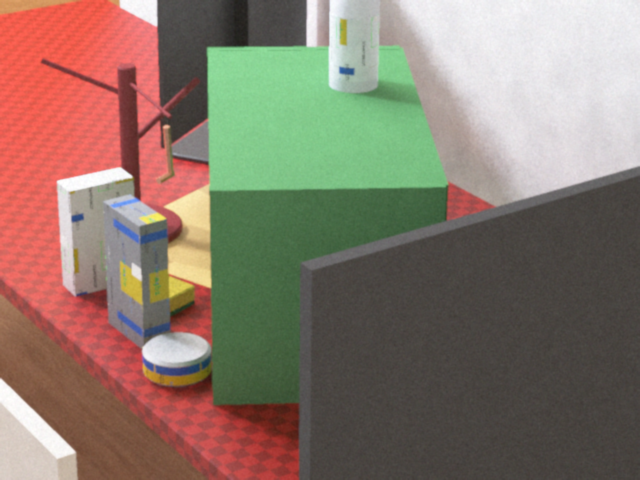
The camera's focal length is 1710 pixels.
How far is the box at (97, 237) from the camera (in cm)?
237.3
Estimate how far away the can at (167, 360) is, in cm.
208.7
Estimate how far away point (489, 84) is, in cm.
263.1
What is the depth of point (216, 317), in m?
2.010
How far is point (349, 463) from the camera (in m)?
1.765
